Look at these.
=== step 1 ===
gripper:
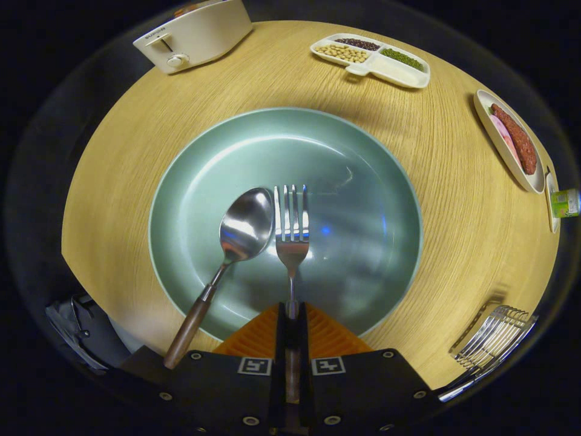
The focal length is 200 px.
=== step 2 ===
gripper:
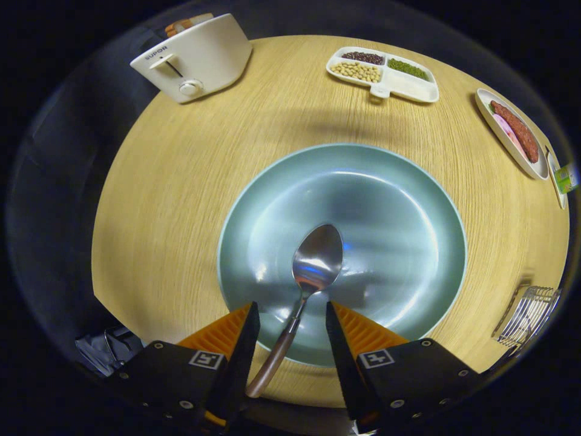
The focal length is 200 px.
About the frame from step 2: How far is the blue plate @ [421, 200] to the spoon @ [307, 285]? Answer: about 130 mm
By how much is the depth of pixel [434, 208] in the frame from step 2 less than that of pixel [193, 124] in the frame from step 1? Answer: 50 mm
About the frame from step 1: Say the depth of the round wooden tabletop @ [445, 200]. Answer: about 150 mm
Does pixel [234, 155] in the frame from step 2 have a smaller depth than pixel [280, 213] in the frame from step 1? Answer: nope
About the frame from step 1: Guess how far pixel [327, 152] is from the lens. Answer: about 151 mm
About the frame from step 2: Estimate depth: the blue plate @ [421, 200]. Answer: about 146 mm
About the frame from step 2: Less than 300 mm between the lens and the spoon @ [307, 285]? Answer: yep
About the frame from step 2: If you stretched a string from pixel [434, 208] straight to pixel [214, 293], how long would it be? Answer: about 236 mm
